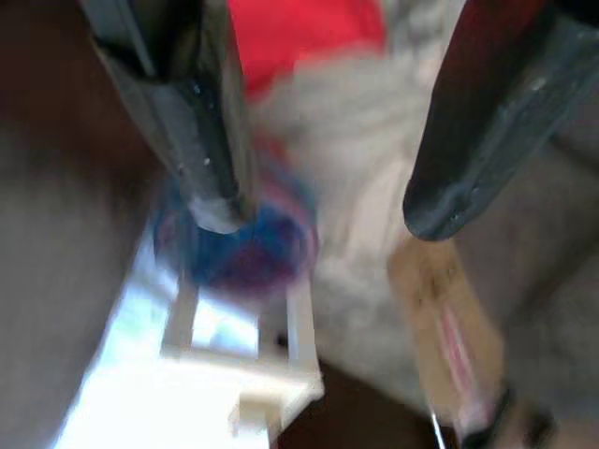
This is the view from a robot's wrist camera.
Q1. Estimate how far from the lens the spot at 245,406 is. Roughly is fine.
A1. 32in

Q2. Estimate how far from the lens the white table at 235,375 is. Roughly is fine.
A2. 30in

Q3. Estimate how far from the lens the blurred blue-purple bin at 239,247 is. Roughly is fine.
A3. 30in

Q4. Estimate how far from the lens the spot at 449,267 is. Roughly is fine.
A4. 33in

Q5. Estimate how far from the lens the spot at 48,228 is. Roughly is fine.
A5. 9in

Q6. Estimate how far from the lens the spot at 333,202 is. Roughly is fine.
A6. 36in

